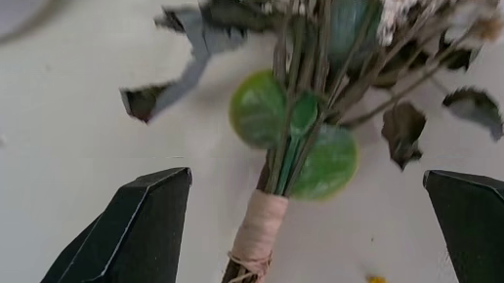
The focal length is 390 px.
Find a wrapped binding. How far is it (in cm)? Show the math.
Pixel: (256, 235)
Opposite edges: (243, 279), (270, 194)
Size in pixels = sqrt((270 - 243)**2 + (279 - 194)**2) = 89 px
Physical size ~ 3.0 cm
Distance = focal length * physical size / size in pixels = 390 * 3.0 / 89 = 13.1 cm
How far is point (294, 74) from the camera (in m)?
0.129
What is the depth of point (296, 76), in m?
0.129
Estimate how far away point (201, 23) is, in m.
0.146
